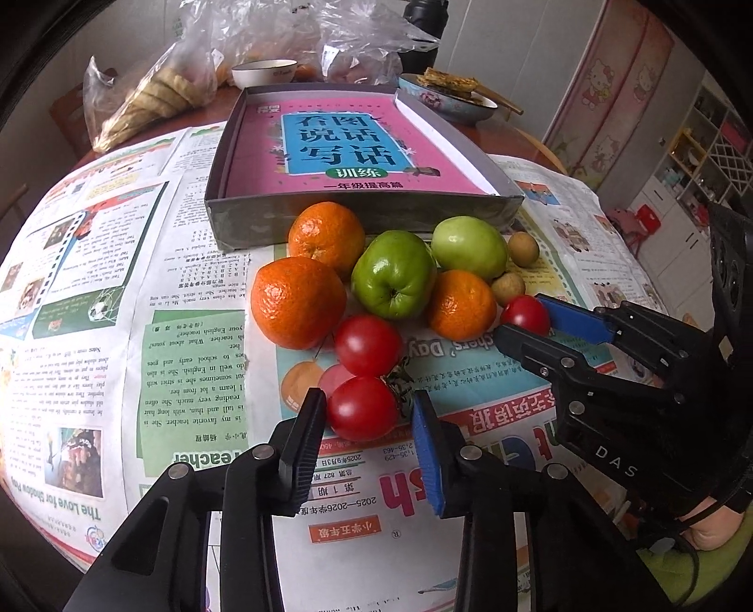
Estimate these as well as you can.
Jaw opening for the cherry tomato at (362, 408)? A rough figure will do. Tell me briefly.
About 1 in across.
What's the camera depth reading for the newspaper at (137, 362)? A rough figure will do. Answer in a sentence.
It's about 5 in away.
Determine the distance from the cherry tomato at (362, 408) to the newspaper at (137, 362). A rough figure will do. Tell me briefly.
5 in
